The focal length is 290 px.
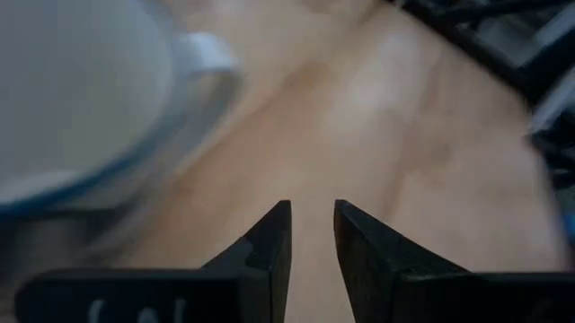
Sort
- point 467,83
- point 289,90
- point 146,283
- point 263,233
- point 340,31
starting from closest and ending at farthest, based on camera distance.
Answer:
point 146,283, point 263,233, point 289,90, point 340,31, point 467,83

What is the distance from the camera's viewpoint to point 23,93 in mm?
162

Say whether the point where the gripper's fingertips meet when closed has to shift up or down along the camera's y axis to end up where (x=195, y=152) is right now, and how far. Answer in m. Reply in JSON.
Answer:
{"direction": "up", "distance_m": 0.026}

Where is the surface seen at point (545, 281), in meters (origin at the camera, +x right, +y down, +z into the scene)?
(0.031, 0.014, 0.035)

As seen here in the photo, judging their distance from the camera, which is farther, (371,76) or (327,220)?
(371,76)

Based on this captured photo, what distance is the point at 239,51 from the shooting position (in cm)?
27.2

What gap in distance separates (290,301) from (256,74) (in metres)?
0.191

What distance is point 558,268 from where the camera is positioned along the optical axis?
28.8cm

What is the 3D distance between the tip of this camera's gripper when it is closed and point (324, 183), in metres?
0.115

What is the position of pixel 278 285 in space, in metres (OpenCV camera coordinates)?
(-0.003, 0.029, 0.070)

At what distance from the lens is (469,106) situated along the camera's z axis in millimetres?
430

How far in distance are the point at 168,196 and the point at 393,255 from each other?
0.138 meters

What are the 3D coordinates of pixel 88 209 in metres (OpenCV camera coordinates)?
(-0.102, 0.023, 0.146)

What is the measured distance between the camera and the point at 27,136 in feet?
0.494

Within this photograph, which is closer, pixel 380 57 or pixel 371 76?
pixel 371 76

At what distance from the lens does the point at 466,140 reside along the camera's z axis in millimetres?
365

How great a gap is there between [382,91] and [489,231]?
185mm

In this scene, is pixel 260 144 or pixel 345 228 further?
pixel 260 144

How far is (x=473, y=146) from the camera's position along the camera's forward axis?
1.188 ft

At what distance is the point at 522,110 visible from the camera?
0.525m

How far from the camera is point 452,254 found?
0.238 m

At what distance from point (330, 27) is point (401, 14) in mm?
247

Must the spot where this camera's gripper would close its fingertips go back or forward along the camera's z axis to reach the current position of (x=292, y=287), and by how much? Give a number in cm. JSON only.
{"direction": "forward", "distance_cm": 5.8}

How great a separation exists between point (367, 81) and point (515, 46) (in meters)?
0.502

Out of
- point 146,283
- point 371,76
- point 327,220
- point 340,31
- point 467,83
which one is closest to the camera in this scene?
point 146,283

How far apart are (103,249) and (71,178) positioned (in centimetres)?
4.2

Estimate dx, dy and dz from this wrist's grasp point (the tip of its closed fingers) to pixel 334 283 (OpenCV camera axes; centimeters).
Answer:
(1.8, 5.5, 7.0)
